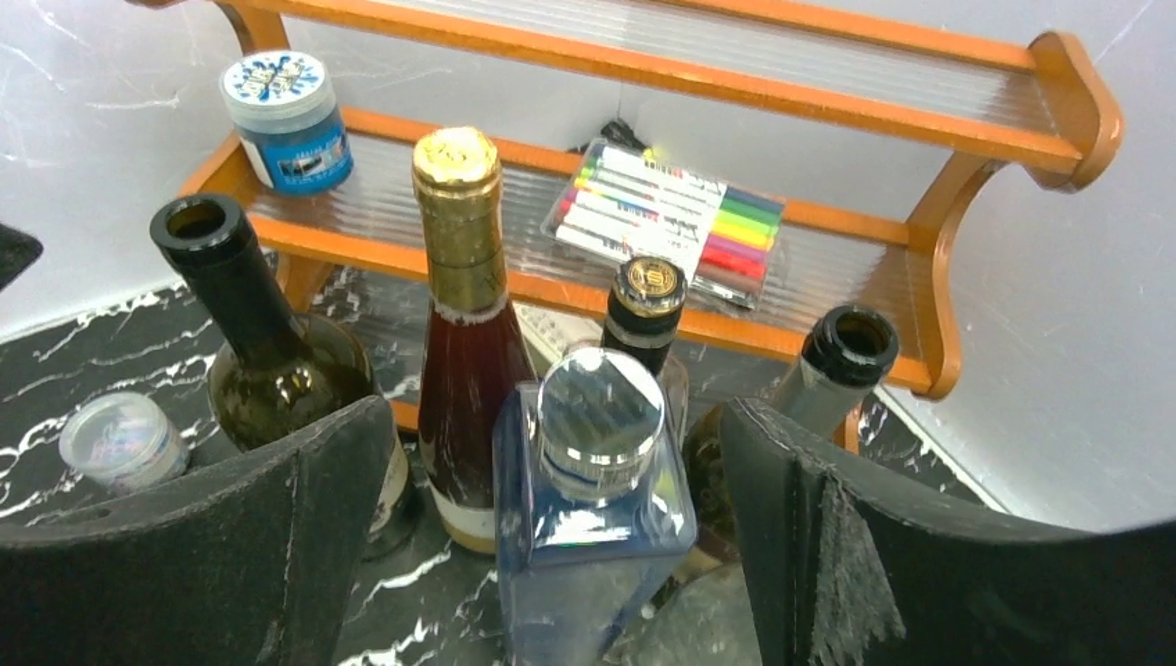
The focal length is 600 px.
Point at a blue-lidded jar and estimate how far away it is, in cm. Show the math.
Pixel: (287, 118)
Endpoints: (241, 139), (337, 105)
Apparent size = √((337 − 241)² + (139 − 105)²) = 102 px
Physical size ≈ 6.2 cm
Depth = focal length × physical size ÷ apparent size = 600 × 6.2 ÷ 102 = 36.5 cm
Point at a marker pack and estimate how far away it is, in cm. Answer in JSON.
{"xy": [678, 222], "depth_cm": 40.3}
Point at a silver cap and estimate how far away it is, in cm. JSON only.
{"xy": [601, 412], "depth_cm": 15.3}
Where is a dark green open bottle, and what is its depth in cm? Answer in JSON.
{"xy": [265, 333], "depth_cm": 24.6}
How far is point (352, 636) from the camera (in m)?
0.392
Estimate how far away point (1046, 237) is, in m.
0.408
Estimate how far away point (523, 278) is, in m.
0.377
